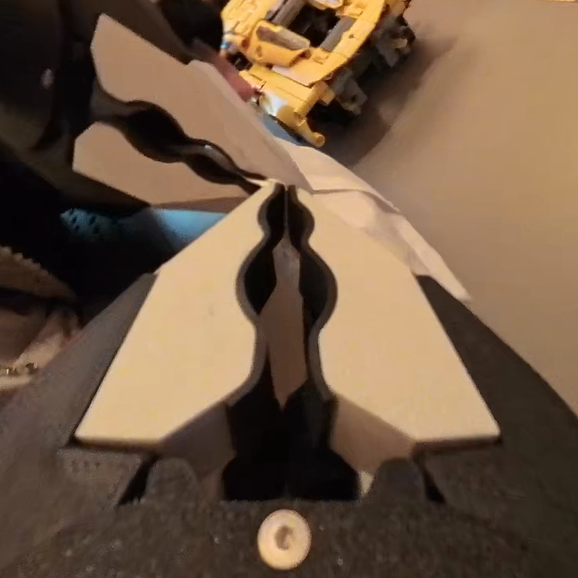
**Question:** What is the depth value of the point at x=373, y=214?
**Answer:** Maybe 16.5cm.

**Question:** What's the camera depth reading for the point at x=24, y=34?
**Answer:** Around 16.1cm.

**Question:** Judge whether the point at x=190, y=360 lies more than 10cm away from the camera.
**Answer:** nope

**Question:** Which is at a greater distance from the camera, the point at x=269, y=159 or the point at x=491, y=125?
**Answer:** Probably the point at x=491, y=125.

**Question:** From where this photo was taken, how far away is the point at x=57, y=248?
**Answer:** Close to 41.1cm.

